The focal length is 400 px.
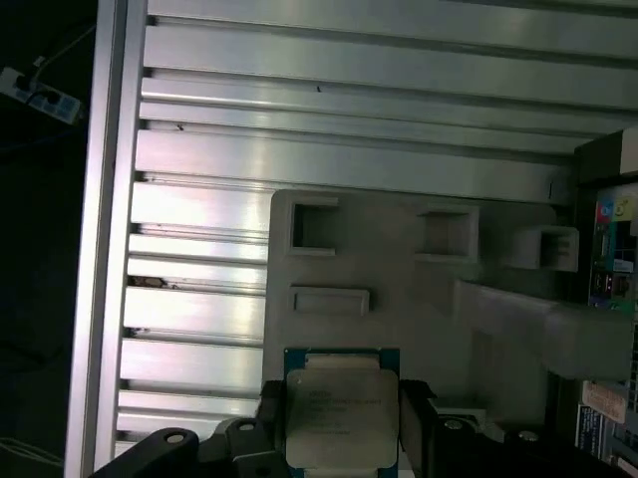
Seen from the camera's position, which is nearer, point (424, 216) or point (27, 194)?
point (424, 216)

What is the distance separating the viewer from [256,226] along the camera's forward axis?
0.298 metres

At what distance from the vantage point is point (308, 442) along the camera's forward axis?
0.485 ft

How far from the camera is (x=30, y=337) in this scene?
1.098 m

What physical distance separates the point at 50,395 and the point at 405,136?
4.134 feet

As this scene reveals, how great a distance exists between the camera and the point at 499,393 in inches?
11.72

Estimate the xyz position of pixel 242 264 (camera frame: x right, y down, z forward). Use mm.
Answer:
(-56, 15, 299)

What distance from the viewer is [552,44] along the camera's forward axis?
0.302 meters

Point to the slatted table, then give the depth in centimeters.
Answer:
(300, 149), 29.8 centimeters

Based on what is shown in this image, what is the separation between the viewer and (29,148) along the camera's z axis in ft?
3.526

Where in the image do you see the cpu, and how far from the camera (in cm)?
(339,412), 14.8 cm

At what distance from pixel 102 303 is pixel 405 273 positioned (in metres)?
0.229

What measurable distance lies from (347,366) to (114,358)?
220 mm

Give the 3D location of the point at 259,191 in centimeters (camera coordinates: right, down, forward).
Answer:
(-4.3, -4.0, 29.8)

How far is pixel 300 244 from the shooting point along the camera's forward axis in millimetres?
283

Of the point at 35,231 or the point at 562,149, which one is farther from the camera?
the point at 35,231

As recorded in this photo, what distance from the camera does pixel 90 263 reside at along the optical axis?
0.964 feet

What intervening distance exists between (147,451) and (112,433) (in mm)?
248

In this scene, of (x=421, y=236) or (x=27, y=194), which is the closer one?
(x=421, y=236)
